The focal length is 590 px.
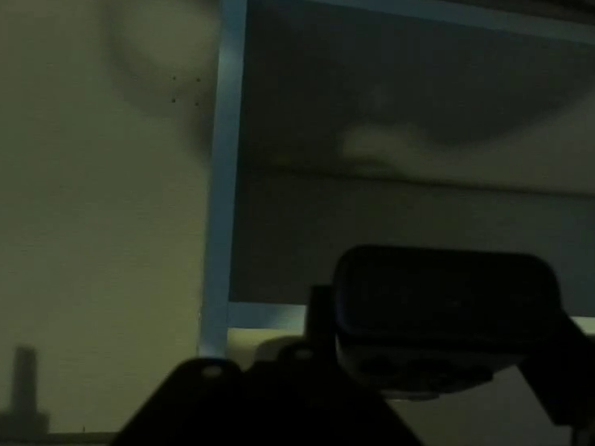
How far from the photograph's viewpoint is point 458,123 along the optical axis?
525 mm

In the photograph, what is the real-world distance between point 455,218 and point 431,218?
0.033 m

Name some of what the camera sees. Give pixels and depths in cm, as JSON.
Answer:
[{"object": "remote", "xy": [445, 293], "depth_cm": 12.7}]

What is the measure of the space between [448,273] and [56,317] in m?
0.616

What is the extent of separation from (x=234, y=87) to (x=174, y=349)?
42.9cm

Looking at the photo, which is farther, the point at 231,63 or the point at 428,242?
the point at 428,242

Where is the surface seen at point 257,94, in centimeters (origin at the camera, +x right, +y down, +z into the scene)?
(-3.2, -10.4, 48.1)

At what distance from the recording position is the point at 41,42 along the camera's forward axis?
67.8 centimetres

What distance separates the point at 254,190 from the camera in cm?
71.4

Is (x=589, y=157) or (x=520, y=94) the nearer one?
(x=520, y=94)

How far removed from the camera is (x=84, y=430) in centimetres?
64.8

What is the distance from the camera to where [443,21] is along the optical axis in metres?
0.349

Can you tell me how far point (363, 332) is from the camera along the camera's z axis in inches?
4.89

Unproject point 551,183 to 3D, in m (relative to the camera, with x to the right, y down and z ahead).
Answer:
(0.315, -0.049, 0.721)

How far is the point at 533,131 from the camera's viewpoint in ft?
1.755

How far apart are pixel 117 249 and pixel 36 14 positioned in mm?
275

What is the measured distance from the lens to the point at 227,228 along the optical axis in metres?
0.308
